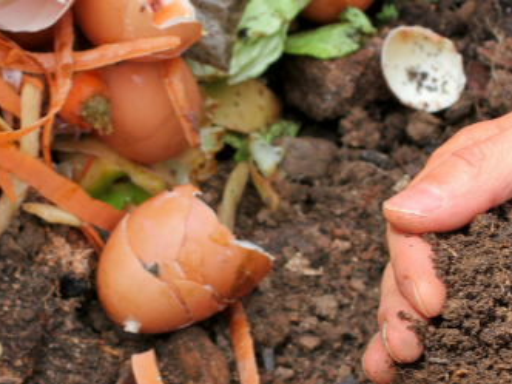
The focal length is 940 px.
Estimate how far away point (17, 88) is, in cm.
28.2
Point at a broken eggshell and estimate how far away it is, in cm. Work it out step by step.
Pixel: (175, 264)
Edge pixels: (97, 286), (258, 247)
Size in the image = √((258 − 97)² + (286 − 247)²) = 166 px
Real size ≈ 4.9 cm
Depth = focal length × real size / size in the image = 940 × 4.9 / 166 = 27.7 cm
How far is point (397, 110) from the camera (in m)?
0.346
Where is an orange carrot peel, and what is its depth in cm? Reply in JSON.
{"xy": [53, 185], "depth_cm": 28.3}
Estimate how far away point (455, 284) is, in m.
0.228
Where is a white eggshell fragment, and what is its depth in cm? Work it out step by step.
Pixel: (423, 68)
Edge pixels: (390, 31), (454, 102)
Size in the image = √((454 − 390)² + (102 − 31)²) = 96 px
Real size ≈ 3.4 cm
Depth = focal length × real size / size in the image = 940 × 3.4 / 96 = 33.3 cm
